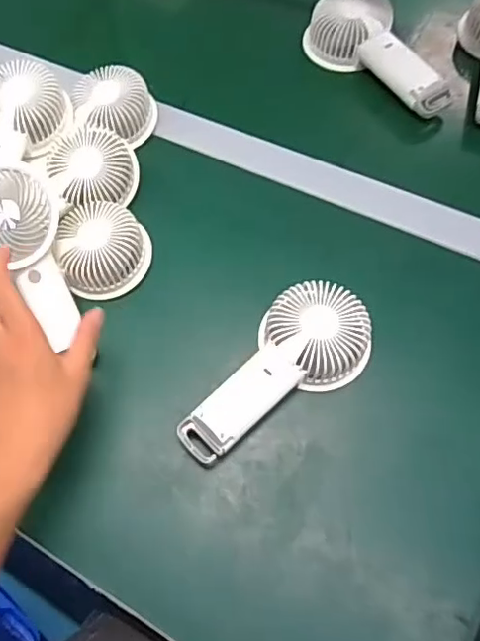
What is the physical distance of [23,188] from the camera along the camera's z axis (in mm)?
450

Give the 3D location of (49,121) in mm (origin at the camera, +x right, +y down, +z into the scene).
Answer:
(-193, -194, 532)

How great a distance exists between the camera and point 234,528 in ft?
1.401

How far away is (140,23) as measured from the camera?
1038 mm

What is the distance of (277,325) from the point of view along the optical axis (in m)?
0.460

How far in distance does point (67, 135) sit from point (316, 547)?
0.436 meters

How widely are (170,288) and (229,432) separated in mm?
182

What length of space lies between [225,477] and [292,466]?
0.054 metres

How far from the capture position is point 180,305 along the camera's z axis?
0.556m

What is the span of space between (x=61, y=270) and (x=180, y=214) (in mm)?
144

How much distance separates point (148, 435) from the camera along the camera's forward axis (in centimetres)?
45.4

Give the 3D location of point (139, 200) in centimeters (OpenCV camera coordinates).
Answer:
(-10.9, -11.8, 55.6)

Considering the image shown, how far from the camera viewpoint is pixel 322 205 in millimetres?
549

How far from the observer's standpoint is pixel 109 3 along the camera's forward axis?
1016mm

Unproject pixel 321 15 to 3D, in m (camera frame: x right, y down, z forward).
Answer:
(0.073, -0.313, 0.615)

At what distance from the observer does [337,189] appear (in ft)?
1.846

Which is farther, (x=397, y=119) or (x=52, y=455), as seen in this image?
(x=397, y=119)

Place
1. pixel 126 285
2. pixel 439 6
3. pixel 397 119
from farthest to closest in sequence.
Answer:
pixel 439 6 → pixel 397 119 → pixel 126 285

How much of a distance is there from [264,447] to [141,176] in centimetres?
29.6

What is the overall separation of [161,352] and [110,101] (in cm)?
25.5

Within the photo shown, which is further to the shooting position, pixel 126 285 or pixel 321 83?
pixel 321 83

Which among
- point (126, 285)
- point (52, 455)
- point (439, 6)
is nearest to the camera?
point (52, 455)
